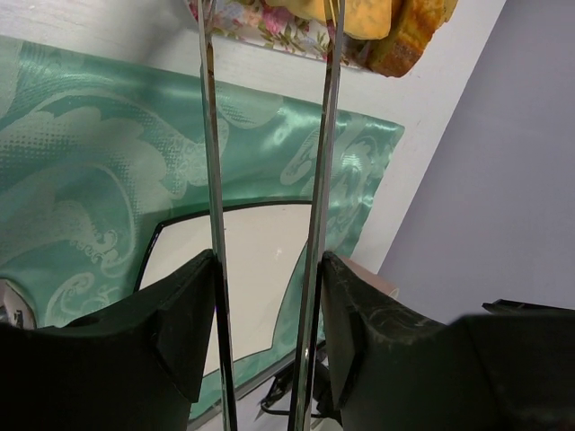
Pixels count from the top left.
Comparing pixel x=517, y=28 and pixel x=245, y=127, the more distant object is pixel x=517, y=28.
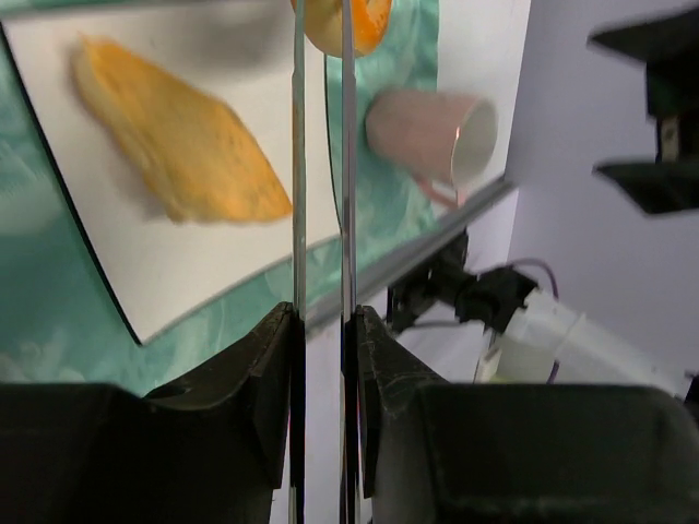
Comparing pixel x=176, y=277 and pixel x=504, y=158, the more distant object is pixel x=504, y=158.
